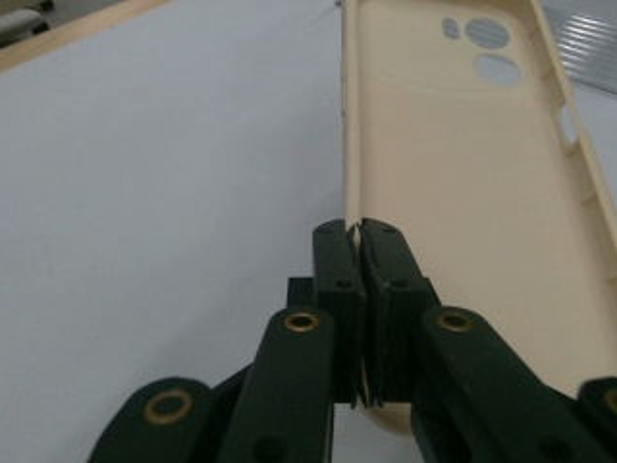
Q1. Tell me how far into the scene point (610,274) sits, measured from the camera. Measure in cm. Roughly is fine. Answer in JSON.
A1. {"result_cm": 10}

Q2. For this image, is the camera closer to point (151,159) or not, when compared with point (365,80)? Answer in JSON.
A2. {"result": false}

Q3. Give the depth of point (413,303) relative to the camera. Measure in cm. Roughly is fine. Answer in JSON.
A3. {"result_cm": 7}

